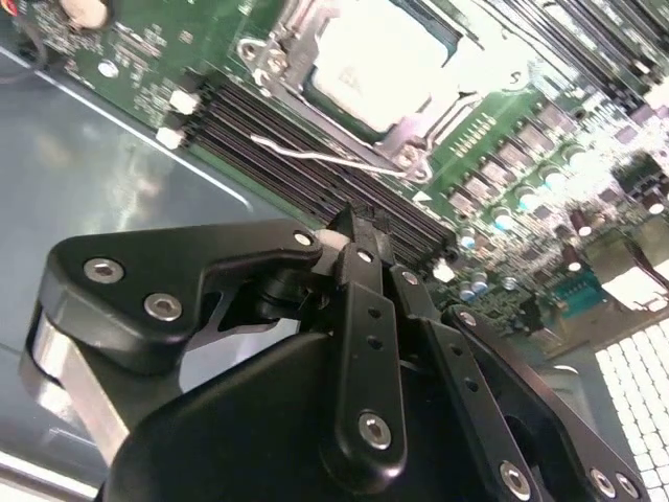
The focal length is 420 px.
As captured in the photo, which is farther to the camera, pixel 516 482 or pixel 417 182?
pixel 417 182

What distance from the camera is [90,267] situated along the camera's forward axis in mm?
70

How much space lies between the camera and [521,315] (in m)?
0.236

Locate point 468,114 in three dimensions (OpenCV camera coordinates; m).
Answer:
(0.058, -0.057, 0.176)

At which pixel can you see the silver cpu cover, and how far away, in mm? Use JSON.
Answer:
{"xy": [409, 127], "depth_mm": 177}

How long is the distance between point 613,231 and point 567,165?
0.045 metres

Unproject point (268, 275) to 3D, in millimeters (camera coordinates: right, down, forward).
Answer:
(-16, 7, 103)

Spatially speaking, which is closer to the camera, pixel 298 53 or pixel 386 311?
pixel 386 311

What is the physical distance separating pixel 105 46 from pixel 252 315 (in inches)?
6.10

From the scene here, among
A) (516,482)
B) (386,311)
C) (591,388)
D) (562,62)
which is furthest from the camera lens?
(591,388)

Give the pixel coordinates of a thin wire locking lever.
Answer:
(314, 156)

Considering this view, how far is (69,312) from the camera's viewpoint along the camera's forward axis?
0.215 ft

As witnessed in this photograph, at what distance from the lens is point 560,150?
0.586 feet

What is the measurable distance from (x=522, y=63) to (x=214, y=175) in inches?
5.81

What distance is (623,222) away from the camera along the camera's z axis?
0.639 feet

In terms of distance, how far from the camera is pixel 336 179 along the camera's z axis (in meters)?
0.205

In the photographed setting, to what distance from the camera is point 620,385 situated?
0.183m

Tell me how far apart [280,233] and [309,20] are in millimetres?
97

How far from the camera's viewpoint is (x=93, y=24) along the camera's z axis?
17.2 cm
